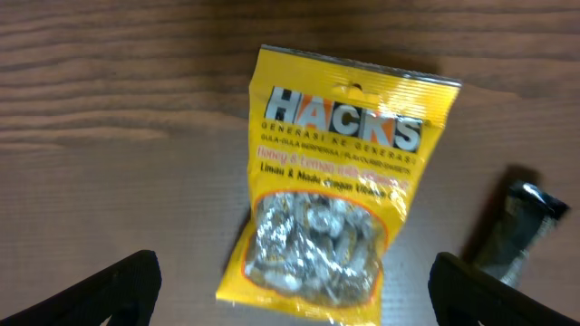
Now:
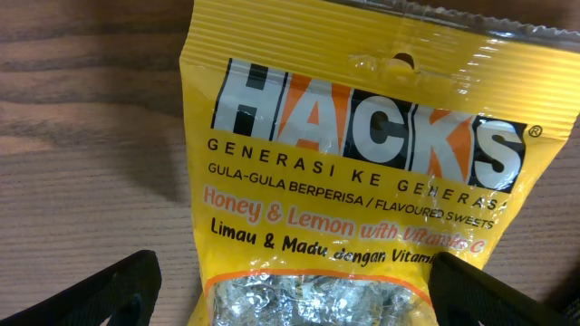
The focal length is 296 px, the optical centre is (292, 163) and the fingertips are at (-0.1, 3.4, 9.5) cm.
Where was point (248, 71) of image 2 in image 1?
[282, 92]
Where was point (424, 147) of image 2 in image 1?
[369, 128]
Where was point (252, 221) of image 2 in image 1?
[282, 163]
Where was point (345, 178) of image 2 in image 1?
[329, 142]
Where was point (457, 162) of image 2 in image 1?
[385, 136]
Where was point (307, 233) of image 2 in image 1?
[310, 169]
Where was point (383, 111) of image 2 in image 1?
[349, 112]
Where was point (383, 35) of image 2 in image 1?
[347, 76]
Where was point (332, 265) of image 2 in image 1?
[323, 188]
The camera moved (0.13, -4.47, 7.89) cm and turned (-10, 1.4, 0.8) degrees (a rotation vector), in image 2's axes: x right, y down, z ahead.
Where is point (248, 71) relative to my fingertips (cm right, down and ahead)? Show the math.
In image 1: (282, 92)
Lens distortion: small
Corrected for the turn = (282, 92) rotated by (10, -1.4, -0.8) degrees = (272, 34)
Parallax in y = 34 - 71 = -37 px
Pixels from centre = 34 - 163 = -129 px
Depth = (focal length * move down - pixels from centre * move ahead) / parallax = (296 * (-4.47) - (-129) * 7.89) / (-37) = (-1323.12 - (-1017.81)) / (-37) = -305.31 / (-37) = 8.3 cm
Right of the camera = (x - centre x) * depth / focal length = (248 - 292) * 8.3 / 296 = -1.2 cm
Down from the camera = (y - centre y) * depth / focal length = (71 - 163) * 8.3 / 296 = -2.6 cm
Offset = (right, down, depth) - fingertips = (-1.2, -2.6, 8.3) - (-0.1, 3.4, 9.5) = (-1.1, -6.0, -1.2) cm
Is that point where the fingertips would close? no
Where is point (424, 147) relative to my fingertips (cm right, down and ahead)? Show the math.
In image 1: (369, 128)
Lens distortion: small
Corrected for the turn = (369, 128) rotated by (10, -1.4, -0.8) degrees = (363, 73)
Parallax in y = 73 - 147 = -74 px
Pixels from centre = 73 - 163 = -90 px
Depth = (focal length * move down - pixels from centre * move ahead) / parallax = (296 * (-4.47) - (-90) * 7.89) / (-74) = (-1323.12 - (-710.1)) / (-74) = -613.02 / (-74) = 8.3 cm
Right of the camera = (x - centre x) * depth / focal length = (424 - 292) * 8.3 / 296 = 3.7 cm
Down from the camera = (y - centre y) * depth / focal length = (147 - 163) * 8.3 / 296 = -0.4 cm
Offset = (right, down, depth) - fingertips = (3.7, -0.4, 8.3) - (-0.1, 3.4, 9.5) = (3.8, -3.8, -1.2) cm
Is that point where the fingertips would close? no
